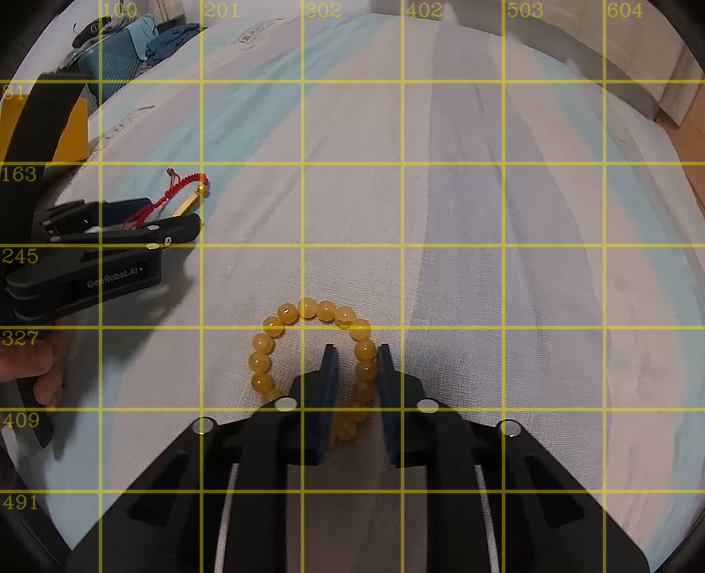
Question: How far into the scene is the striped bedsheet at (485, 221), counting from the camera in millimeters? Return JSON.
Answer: {"estimate_mm": 169}

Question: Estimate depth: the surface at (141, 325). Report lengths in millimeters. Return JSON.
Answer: {"estimate_mm": 123}

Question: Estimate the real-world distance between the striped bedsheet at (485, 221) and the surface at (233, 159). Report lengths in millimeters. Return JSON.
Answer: {"estimate_mm": 205}

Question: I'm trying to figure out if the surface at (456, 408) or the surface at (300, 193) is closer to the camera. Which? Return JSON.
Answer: {"estimate": "surface at (456, 408)"}

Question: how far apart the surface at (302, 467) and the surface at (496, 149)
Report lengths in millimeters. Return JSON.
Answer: {"estimate_mm": 297}

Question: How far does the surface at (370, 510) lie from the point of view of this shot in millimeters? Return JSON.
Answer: {"estimate_mm": 90}

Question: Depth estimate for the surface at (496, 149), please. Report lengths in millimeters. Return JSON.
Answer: {"estimate_mm": 221}

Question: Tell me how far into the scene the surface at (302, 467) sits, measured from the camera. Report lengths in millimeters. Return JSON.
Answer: {"estimate_mm": 99}

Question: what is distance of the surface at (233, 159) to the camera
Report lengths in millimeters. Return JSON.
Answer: {"estimate_mm": 195}

